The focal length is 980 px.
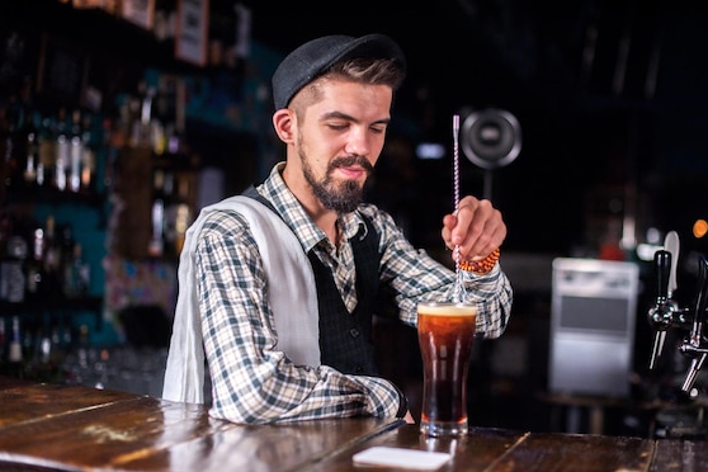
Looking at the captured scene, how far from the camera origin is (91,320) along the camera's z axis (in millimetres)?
4941

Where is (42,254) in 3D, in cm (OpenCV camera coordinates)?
(-135, 8, 427)

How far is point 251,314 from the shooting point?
1.88m

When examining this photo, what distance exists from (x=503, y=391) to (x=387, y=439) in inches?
262

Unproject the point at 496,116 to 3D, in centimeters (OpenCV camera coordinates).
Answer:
(101, -85, 694)

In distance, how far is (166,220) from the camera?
17.4ft

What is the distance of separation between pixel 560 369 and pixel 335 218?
181 inches

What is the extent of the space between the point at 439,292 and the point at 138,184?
292 centimetres

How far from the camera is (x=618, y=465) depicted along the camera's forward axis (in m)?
1.56

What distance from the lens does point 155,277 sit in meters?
5.63

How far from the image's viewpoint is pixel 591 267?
21.5 feet

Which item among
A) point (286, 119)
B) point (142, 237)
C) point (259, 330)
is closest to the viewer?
point (259, 330)

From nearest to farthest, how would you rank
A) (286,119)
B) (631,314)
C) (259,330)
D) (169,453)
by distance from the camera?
(169,453), (259,330), (286,119), (631,314)

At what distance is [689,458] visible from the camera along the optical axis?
5.37 ft

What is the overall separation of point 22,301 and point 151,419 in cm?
252

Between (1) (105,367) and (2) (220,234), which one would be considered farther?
(1) (105,367)

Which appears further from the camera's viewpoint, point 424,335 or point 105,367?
point 105,367

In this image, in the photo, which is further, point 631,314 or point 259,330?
point 631,314

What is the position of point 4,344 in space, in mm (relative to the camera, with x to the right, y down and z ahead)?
(-1440, 447, 4059)

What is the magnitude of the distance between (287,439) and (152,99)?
374 centimetres

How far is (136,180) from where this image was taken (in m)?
5.03

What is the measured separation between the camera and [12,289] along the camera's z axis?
13.3ft

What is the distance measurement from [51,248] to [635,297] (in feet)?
12.7
